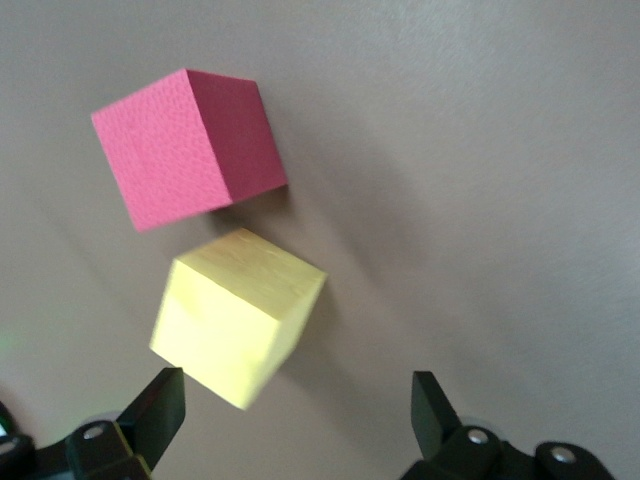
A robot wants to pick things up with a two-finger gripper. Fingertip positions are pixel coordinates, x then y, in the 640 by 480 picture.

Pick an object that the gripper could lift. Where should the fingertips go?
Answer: [[207, 236], [276, 380]]

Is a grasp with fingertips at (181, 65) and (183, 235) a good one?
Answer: Yes

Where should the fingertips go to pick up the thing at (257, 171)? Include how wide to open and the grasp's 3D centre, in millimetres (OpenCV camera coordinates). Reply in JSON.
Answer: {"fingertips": [[182, 228], [211, 59]], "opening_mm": 90, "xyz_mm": [-66, -49, 201]}

